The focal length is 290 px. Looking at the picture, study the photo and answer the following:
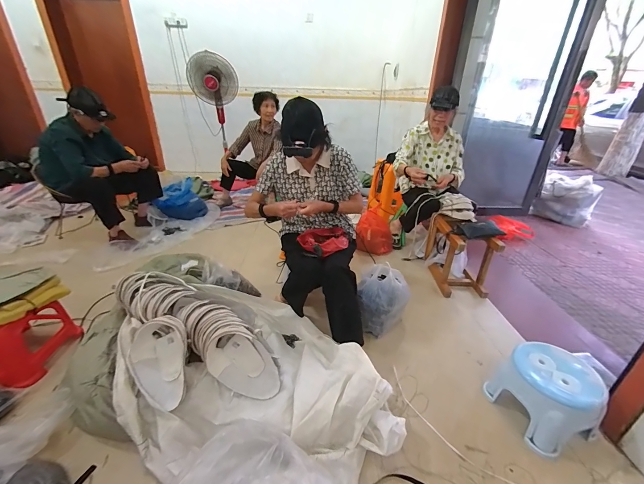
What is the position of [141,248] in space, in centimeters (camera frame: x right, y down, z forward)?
(-117.5, 4.2, 188.3)

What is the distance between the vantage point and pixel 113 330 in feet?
3.375

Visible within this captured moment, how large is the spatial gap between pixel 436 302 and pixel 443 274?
6.14 inches

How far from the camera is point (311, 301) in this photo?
4.626ft

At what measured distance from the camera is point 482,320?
1.387 meters

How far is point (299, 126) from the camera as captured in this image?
1036mm

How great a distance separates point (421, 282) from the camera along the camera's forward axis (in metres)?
1.653

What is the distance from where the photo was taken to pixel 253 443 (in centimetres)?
69.6

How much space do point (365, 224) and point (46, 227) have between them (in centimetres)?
223.3

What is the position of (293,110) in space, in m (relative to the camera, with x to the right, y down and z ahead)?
(-0.101, -0.463, 1.023)

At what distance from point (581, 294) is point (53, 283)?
263.2 cm

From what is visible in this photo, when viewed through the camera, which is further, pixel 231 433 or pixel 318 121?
pixel 318 121

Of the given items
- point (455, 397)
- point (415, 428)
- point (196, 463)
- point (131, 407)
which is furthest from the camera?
point (455, 397)

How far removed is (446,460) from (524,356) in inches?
16.54

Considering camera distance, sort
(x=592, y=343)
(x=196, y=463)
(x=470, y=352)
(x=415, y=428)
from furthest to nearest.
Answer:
(x=592, y=343), (x=470, y=352), (x=415, y=428), (x=196, y=463)

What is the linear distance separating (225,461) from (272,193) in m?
1.007

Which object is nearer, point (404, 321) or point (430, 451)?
point (430, 451)

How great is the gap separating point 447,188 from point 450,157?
0.734 feet

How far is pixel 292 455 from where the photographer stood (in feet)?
2.261

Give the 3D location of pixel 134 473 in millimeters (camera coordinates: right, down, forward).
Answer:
(-523, 647, 811)

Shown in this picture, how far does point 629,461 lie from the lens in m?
0.834

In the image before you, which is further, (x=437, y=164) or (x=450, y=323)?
(x=437, y=164)

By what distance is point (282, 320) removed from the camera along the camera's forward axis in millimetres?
1218
